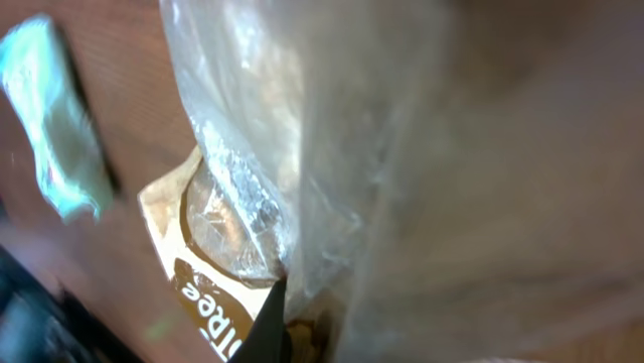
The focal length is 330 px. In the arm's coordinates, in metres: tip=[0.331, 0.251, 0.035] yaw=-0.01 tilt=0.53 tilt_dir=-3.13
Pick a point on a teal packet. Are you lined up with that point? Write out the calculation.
Teal packet: pixel (74, 186)
Where the gripper would land: (371, 233)
Error right in the picture ≈ -0.202 m
Error up in the picture ≈ -0.024 m, ignoring height (the point only appears above the landing spot because of the viewpoint)
Picture right, in the arm's axes = (cos(yaw), sin(yaw)) = (cos(-0.01), sin(-0.01)) = (1.000, -0.010)
Picture up, in the arm's axes = (-sin(yaw), cos(yaw)) = (0.010, 1.000)
Move = error right × picture right + error up × picture up = -0.202 × (1.000, -0.010) + (-0.024) × (0.010, 1.000) = (-0.202, -0.022) m
New position = tip + move = (0.331, 0.251) + (-0.202, -0.022) = (0.129, 0.229) m
Length of the move = √((-0.202)² + (-0.022)²) = 0.203 m
Lined up (within 0.02 m)? 0.203 ≥ 0.02, so no
